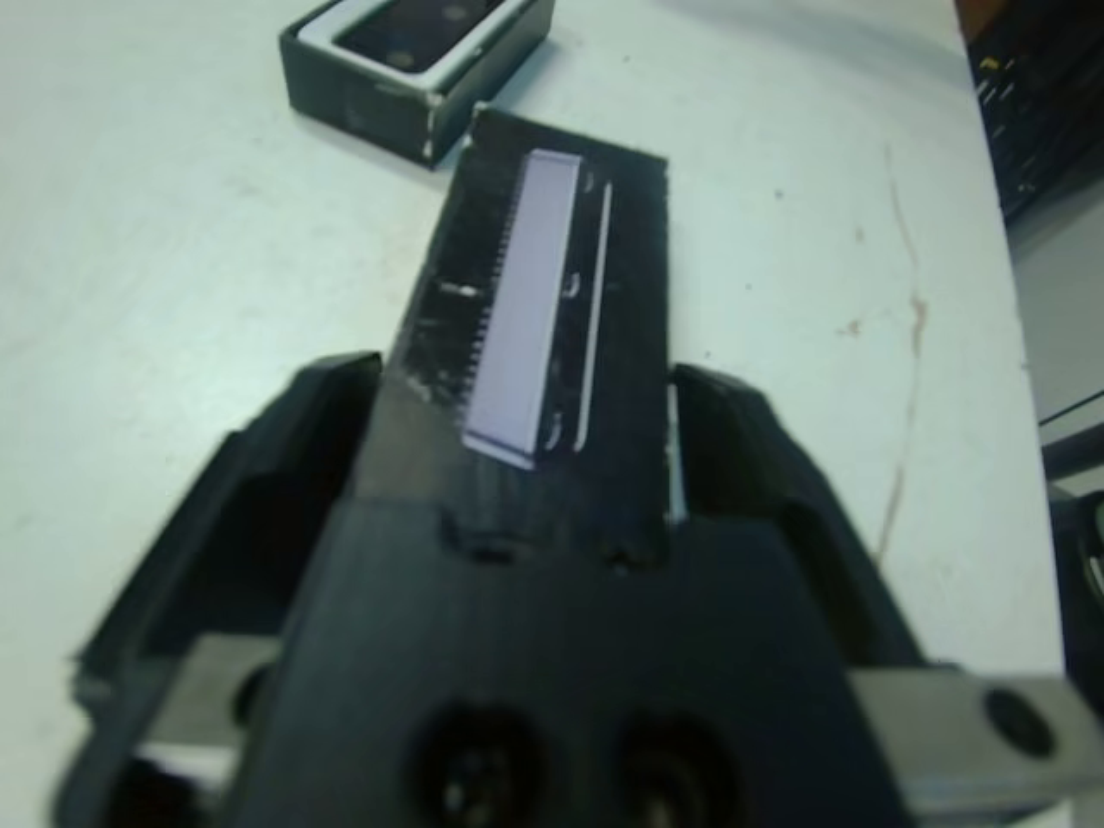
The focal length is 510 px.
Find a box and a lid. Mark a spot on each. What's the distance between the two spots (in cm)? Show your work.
Box: at (407, 64), depth: about 14.9 cm
Lid: at (533, 326), depth: about 10.5 cm
Offset in the image plane: about 9.2 cm
Depth offset = 14.9 - 10.5 = 4.4 cm
Straight-line distance = sqrt(offset in the image plane^2 + depth offset^2) = sqrt(9.2^2 + 4.4^2) = 10.2 cm
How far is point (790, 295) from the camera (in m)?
0.167
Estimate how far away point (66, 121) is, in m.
0.140
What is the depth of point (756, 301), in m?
0.163
